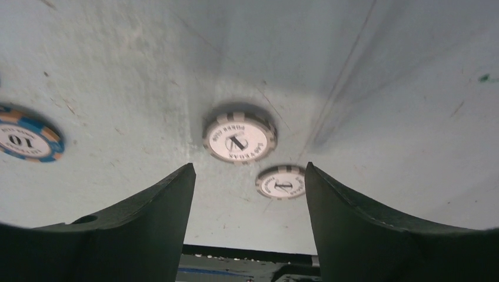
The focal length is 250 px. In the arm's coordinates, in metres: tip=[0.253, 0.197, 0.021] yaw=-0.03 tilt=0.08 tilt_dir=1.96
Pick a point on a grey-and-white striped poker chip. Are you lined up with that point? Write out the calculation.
Grey-and-white striped poker chip: at (239, 138)
Going straight down, the gripper lands at: (249, 161)
Offset right in the image ≈ -0.006 m
Offset up in the image ≈ 0.021 m
Image right, in the arm's axes = (cos(yaw), sin(yaw)) = (cos(-0.03), sin(-0.03)) = (1.000, -0.030)
Image up, in the arm's axes = (-sin(yaw), cos(yaw)) = (0.030, 1.000)
Move = offset right · image right + offset up · image up = -0.006 · (1.000, -0.030) + 0.021 · (0.030, 1.000) = (-0.005, 0.021) m
New position = tip + move = (0.253, 0.197) + (-0.005, 0.021) = (0.248, 0.218) m
Distance to move = √((-0.005)² + 0.021²) = 0.022 m
Lined up (within 0.02 m)? 0.022 ≥ 0.02, so no
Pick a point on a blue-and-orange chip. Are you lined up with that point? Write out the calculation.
Blue-and-orange chip: at (23, 141)
Going straight down, the gripper lands at: (249, 161)
Offset right in the image ≈ -0.128 m
Offset up in the image ≈ 0.016 m
Image right, in the arm's axes = (cos(yaw), sin(yaw)) = (cos(-0.03), sin(-0.03)) = (1.000, -0.030)
Image up, in the arm's axes = (-sin(yaw), cos(yaw)) = (0.030, 1.000)
Move = offset right · image right + offset up · image up = -0.128 · (1.000, -0.030) + 0.016 · (0.030, 1.000) = (-0.128, 0.020) m
New position = tip + move = (0.253, 0.197) + (-0.128, 0.020) = (0.125, 0.217) m
Distance to move = √((-0.128)² + 0.020²) = 0.130 m
Lined up (within 0.02 m)? 0.130 ≥ 0.02, so no
